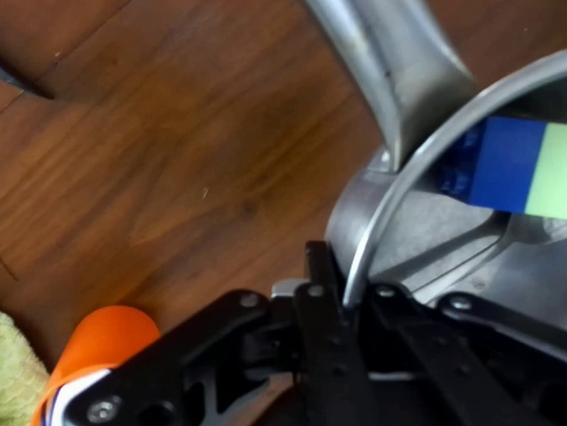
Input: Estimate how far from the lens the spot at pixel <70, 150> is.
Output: 261 mm
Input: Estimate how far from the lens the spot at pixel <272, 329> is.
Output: 119 mm
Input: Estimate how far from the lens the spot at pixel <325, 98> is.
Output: 300 mm
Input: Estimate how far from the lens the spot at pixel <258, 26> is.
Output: 275 mm
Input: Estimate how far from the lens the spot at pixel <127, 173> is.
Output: 275 mm
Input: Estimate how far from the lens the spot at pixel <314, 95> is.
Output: 297 mm
